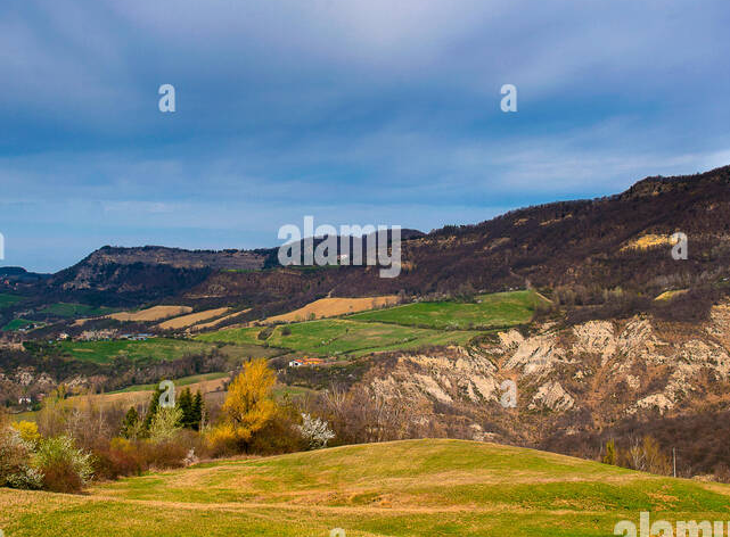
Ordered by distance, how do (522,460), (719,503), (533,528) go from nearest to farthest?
(533,528) → (719,503) → (522,460)

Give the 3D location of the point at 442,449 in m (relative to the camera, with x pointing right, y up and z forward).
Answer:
(7.33, -17.83, 61.67)

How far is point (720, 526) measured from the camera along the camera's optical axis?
2734 centimetres

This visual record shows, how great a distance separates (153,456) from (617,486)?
54854 mm

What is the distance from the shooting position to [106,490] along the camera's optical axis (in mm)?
52798

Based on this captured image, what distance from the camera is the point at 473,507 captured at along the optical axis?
37637 millimetres

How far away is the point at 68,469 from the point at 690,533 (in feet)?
141

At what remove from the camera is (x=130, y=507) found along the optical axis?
3024cm

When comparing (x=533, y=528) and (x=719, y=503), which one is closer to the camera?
(x=533, y=528)

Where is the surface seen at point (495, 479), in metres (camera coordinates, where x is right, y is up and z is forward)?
(9.38, -15.54, 46.41)

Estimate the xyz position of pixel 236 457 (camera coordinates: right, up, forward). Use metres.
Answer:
(-15.89, -23.63, 77.36)

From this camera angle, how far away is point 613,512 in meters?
36.5

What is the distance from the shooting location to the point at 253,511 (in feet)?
112

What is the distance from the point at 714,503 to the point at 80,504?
3647cm

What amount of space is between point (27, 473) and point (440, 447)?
36.5 m

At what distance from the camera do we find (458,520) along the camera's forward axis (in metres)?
32.5

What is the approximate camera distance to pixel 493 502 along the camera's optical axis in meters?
39.9

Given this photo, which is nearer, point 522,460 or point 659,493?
point 659,493

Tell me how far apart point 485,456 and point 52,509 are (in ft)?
130

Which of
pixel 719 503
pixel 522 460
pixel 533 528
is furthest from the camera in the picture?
pixel 522 460

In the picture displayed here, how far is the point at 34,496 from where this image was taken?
3125 cm

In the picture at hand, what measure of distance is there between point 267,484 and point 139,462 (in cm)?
2380
